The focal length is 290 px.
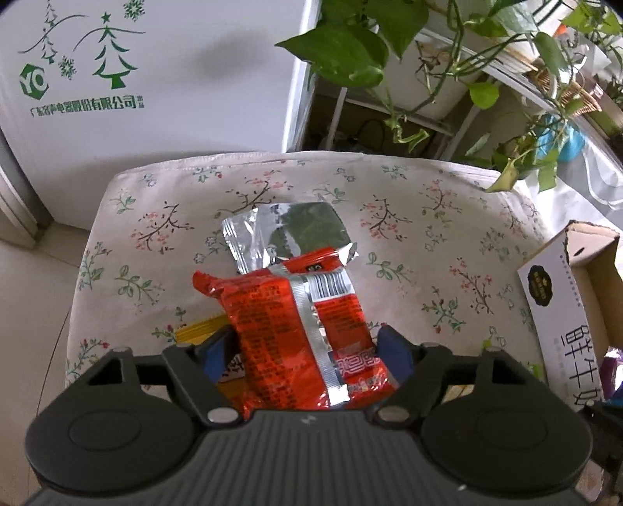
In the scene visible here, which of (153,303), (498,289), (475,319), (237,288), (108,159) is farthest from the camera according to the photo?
(108,159)

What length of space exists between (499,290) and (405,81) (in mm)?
401

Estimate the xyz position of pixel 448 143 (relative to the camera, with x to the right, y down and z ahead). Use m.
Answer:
(0.277, -0.236, 0.495)

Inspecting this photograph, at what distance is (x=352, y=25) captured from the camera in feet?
0.451

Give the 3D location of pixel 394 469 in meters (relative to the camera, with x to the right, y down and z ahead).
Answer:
(0.016, 0.040, 0.043)

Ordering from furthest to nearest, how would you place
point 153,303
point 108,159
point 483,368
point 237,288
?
point 108,159 > point 153,303 > point 237,288 > point 483,368

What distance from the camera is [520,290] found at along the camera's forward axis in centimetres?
24.2

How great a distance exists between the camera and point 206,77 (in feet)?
0.672

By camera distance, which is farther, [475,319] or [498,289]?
[498,289]

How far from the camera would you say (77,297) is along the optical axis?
0.561 ft

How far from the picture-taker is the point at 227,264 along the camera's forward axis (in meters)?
0.208

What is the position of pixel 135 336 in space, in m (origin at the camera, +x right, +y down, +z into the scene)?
(-0.117, 0.050, 0.166)

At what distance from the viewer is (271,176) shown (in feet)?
0.877

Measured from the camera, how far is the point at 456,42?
17.1 cm

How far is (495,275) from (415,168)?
6.08 inches

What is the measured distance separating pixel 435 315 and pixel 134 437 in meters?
0.216

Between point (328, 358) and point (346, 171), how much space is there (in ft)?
0.701

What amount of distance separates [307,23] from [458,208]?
9.59 inches

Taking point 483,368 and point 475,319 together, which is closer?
point 483,368

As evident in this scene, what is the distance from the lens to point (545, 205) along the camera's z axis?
39.7 cm

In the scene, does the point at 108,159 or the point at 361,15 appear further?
the point at 108,159

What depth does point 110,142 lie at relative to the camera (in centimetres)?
27.0

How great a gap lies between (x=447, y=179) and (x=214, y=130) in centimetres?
27.4
